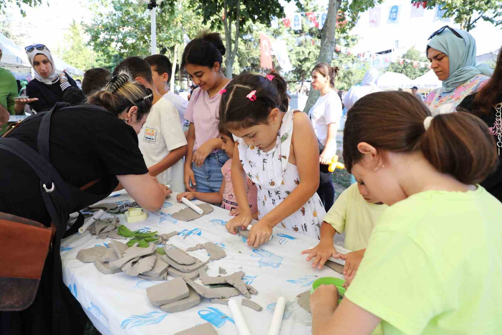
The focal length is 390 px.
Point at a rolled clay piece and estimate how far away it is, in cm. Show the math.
Location: (168, 292)
Edge pixels: (148, 297), (188, 286)
Apparent span = √((188 - 148)² + (297 - 286)²) = 41 px
True span ≈ 10.4 cm
Distance from the camera = focal length · true span / apparent span = 390 · 10.4 / 41 = 98.9 cm
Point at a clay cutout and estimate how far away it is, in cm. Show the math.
Location: (213, 291)
Edge pixels: (187, 283), (238, 294)
Apparent span = √((238 - 187)² + (294 - 283)²) = 52 px
True span ≈ 13.6 cm
Distance from the camera = focal length · true span / apparent span = 390 · 13.6 / 52 = 102.0 cm
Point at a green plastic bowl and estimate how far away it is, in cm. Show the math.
Location: (329, 282)
Edge pixels: (312, 283), (343, 284)
Apparent span = √((343 - 312)² + (284 - 283)²) = 31 px
True span ≈ 7.9 cm
Distance from the camera = focal length · true span / apparent span = 390 · 7.9 / 31 = 99.4 cm
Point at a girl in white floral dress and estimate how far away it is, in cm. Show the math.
Location: (272, 157)
Edge pixels: (251, 74), (290, 229)
Apparent span = √((290 - 251)² + (229 - 74)²) = 160 px
True span ≈ 61.5 cm
Distance from the camera = focal length · true span / apparent span = 390 · 61.5 / 160 = 149.9 cm
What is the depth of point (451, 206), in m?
0.693
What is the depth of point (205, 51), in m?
2.010
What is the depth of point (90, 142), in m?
1.241
